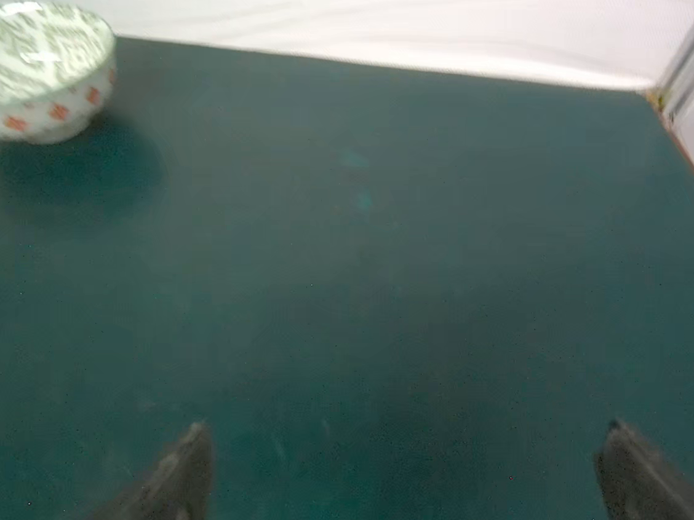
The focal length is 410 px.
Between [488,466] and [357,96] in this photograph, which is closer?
[488,466]

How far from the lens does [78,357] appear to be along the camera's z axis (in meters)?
0.240

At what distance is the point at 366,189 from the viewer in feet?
1.041

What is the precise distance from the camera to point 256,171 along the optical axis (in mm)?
321

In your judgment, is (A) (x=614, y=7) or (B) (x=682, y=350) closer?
(B) (x=682, y=350)

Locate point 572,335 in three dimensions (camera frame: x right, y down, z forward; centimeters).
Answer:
(14.6, 4.5, 25.8)

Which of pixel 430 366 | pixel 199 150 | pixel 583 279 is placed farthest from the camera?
pixel 199 150

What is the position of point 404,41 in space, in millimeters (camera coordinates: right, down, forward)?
(63, -220, 421)

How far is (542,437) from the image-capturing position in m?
0.225

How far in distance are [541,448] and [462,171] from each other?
0.650ft

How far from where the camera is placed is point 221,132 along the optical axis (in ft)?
1.125

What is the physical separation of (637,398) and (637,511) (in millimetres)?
208

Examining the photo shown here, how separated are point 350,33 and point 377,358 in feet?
1.072

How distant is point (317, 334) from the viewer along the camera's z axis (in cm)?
25.2

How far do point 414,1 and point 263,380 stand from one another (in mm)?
358

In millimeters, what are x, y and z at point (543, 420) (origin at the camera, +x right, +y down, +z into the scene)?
(111, 83, 230)

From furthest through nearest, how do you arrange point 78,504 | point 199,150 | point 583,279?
1. point 199,150
2. point 583,279
3. point 78,504

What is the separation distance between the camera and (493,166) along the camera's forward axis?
1.117ft

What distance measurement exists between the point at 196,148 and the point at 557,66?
1.262 ft

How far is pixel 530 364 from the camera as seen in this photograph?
9.74 inches

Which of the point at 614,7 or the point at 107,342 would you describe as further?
the point at 614,7

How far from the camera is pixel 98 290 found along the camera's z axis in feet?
0.858

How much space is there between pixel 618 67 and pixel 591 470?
41.1cm
